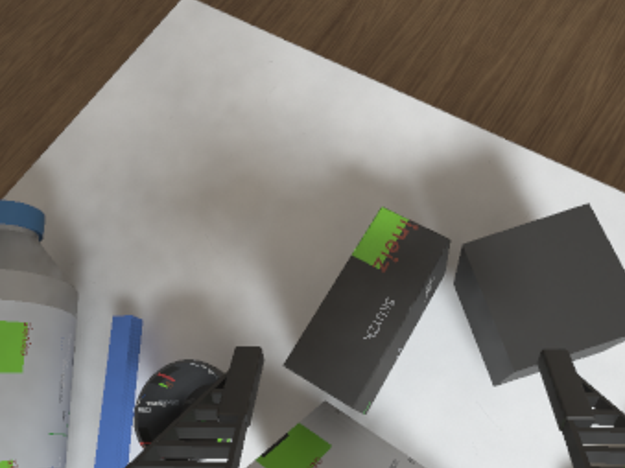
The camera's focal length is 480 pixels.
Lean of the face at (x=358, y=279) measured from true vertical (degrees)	90°
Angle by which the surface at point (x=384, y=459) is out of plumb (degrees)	30°
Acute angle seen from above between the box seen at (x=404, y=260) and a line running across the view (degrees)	57°
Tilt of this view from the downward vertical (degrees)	27°
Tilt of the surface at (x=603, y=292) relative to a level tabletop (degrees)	0°
